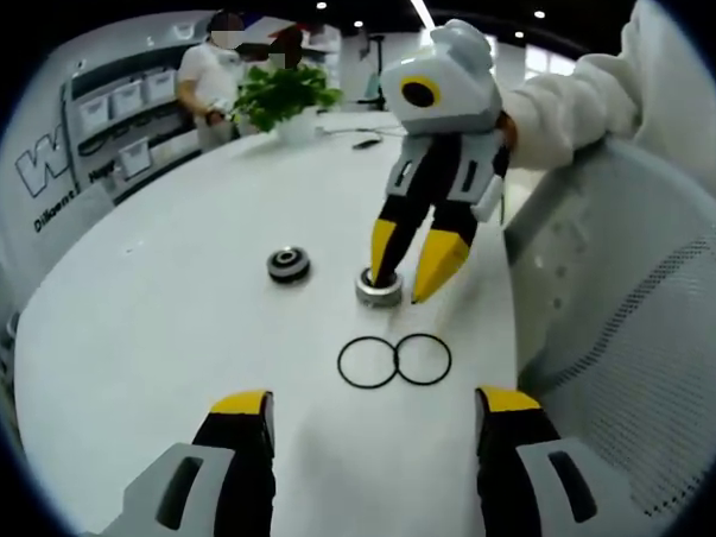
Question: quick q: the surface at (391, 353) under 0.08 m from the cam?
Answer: No

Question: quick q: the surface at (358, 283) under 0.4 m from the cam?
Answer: Yes

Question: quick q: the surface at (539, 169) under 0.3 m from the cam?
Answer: Yes

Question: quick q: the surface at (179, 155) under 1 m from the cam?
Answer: No

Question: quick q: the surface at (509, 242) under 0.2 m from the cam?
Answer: No

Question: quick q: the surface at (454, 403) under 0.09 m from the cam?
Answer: No

